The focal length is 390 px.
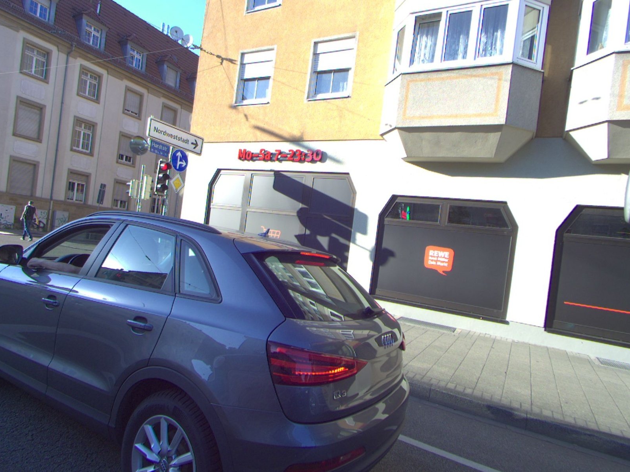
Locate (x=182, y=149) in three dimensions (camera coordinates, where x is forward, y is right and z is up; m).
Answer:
(10.53, -3.63, 2.27)

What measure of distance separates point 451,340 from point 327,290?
5686mm

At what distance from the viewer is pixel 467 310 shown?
8642 millimetres

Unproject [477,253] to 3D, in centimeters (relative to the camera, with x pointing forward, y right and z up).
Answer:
(866, 352, -38)

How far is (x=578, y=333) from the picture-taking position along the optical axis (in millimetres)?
7768

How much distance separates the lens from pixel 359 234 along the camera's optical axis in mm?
9788

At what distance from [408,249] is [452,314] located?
170 centimetres

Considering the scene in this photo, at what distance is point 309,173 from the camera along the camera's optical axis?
34.8 feet

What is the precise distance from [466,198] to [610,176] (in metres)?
2.50

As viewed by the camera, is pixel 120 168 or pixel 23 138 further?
pixel 120 168

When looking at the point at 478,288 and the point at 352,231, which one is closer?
the point at 478,288

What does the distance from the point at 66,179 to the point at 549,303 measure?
1071 inches

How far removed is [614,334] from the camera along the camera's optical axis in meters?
7.54

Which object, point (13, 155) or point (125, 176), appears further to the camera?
point (125, 176)

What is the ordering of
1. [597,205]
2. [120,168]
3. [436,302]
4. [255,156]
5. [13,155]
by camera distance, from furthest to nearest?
[120,168]
[13,155]
[255,156]
[436,302]
[597,205]

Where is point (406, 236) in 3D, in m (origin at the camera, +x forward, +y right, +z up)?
(9.33, 2.17, -0.01)

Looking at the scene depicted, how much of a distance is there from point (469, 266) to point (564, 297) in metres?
1.79

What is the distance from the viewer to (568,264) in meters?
7.93

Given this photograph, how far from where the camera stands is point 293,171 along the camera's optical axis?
1077 centimetres

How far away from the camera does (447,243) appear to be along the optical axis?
29.4 ft

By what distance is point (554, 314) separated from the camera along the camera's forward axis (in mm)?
7970

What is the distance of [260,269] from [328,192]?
8.37 meters

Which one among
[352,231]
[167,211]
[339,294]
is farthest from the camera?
[167,211]
